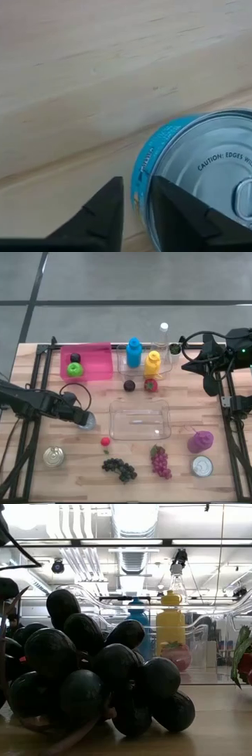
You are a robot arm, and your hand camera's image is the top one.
Identify whether the end effector should move up or down in the wrist image to point at the blue label at <158, 150>. Format: JSON
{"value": "up"}
What left-right shift would put the TCP in line with the blue label at <158, 150>? [cm] Format: JSON Positive means right.
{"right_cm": 0.9}
How much reach is still needed along the approach axis to get level with the blue label at <158, 150>? [cm] Format: JSON
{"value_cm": 0.9}
